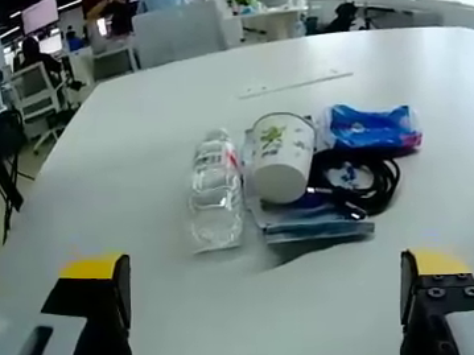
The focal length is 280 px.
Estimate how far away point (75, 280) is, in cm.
7.6
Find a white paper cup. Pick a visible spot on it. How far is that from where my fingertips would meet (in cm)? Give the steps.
Where the fingertips would meet: at (250, 246), depth ~ 12.4 cm
White paper cup: at (284, 136), depth ~ 27.7 cm
Forward = object depth - fingertip depth = 27.7 - 12.4 = 15.3 cm
Right of the fingertips ~ 3.0 cm
Down from the fingertips ~ -5.3 cm
Total distance = sqrt(forward**2 + right**2 + down**2) = sqrt(15.3**2 + 3.0**2 + (-5.3)**2) = 16.5 cm
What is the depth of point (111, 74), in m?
2.048
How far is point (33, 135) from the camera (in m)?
2.488
